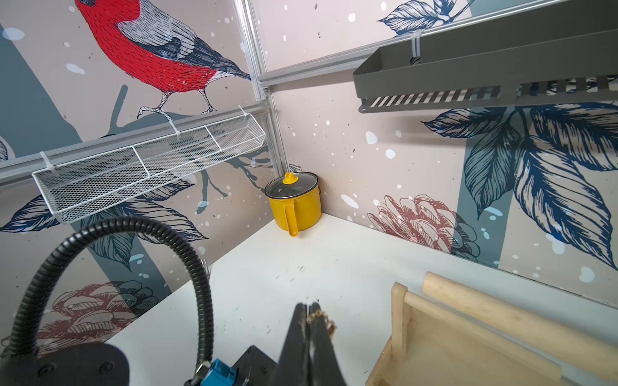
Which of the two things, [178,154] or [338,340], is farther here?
[178,154]

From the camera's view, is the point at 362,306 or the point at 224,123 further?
the point at 224,123

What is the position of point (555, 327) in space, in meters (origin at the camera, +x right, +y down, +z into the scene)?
(0.145, 0.074, 0.126)

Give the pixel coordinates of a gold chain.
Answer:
(320, 313)

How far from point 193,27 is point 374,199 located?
635mm

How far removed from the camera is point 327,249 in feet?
1.910

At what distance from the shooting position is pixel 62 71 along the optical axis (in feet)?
1.335

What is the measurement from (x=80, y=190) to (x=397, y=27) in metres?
0.680

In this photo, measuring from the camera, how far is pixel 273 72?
0.610 metres

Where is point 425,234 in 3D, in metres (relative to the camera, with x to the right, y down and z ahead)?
(0.303, 0.104, 0.554)

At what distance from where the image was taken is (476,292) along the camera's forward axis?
0.153 meters

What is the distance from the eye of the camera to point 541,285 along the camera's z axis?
401 mm

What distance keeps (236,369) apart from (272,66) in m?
0.694

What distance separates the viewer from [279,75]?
610 mm

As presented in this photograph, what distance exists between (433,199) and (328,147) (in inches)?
12.23

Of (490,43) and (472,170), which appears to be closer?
(490,43)

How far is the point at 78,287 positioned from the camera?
1.537ft

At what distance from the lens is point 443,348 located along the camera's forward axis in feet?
1.121
